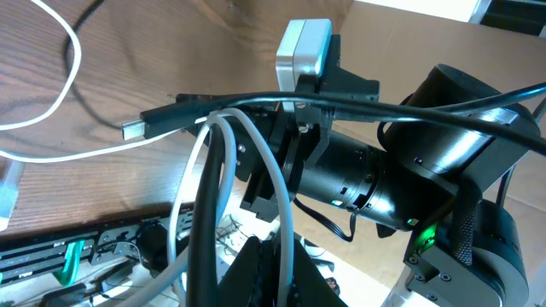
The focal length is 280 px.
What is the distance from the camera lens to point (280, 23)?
64.6cm

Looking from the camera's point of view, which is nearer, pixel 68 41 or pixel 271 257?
pixel 271 257

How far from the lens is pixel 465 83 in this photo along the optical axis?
0.572ft

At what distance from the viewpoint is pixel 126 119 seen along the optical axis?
0.426 meters

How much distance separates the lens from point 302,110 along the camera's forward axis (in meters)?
0.157

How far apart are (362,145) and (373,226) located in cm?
75.3

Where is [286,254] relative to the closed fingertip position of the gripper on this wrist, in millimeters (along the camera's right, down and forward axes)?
(4, -6, -20)

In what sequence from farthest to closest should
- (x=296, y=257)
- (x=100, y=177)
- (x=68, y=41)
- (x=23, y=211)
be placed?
1. (x=100, y=177)
2. (x=23, y=211)
3. (x=68, y=41)
4. (x=296, y=257)

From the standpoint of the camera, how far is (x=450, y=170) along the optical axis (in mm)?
176

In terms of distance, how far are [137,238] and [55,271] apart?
129 millimetres

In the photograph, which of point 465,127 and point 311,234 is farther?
point 311,234

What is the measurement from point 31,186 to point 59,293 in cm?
20.1

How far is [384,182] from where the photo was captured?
0.199 meters

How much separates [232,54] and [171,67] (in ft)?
0.494

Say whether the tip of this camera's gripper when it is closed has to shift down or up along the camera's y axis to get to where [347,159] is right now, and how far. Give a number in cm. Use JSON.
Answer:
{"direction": "up", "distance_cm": 2.9}

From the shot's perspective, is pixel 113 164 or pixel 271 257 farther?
pixel 113 164

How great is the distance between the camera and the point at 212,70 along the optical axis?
1.741 feet

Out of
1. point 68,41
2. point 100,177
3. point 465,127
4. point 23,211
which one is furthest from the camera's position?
point 100,177

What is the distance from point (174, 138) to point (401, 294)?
1.470 feet

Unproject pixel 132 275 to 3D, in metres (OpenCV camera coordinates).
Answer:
(-0.281, 0.241, 0.544)

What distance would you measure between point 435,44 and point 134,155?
0.863 meters

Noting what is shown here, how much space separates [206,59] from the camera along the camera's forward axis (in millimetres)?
508

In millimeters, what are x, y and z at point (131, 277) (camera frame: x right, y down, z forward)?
(-284, 246, 546)

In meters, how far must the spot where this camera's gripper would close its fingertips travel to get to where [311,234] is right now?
0.920

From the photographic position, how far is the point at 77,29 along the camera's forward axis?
319 mm

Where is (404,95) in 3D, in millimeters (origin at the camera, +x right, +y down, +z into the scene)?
(400, -179, 851)

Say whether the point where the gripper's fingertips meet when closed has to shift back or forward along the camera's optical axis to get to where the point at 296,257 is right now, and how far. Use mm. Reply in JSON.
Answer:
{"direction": "back", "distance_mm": 19}
